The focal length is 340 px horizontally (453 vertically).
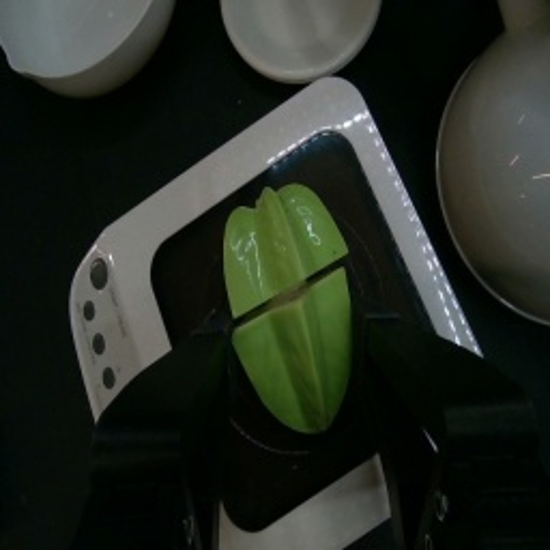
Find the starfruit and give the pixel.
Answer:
(286, 297)

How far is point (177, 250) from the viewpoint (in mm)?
174

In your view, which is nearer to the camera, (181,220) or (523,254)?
(523,254)

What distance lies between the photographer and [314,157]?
6.66 inches

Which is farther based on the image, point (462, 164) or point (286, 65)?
point (286, 65)

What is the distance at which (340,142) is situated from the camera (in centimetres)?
16.8

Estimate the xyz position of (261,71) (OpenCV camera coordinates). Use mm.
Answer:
(-10, -91, 203)

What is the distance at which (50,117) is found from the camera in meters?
0.23

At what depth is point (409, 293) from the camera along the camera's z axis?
15.4 centimetres

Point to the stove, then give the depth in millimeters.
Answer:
[129, 269], 173 millimeters

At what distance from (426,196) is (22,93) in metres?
0.27

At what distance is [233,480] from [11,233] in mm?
189

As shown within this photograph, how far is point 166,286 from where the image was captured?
0.563 feet

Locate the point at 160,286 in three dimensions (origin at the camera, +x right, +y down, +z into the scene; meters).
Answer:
(-0.060, 0.005, 0.172)

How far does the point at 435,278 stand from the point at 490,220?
0.097ft

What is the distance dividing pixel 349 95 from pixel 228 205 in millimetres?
74

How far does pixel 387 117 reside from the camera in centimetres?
19.1

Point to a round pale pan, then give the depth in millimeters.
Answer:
(505,164), 140 millimeters

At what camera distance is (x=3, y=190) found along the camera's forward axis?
0.737 feet

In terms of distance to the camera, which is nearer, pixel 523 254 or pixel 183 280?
pixel 523 254
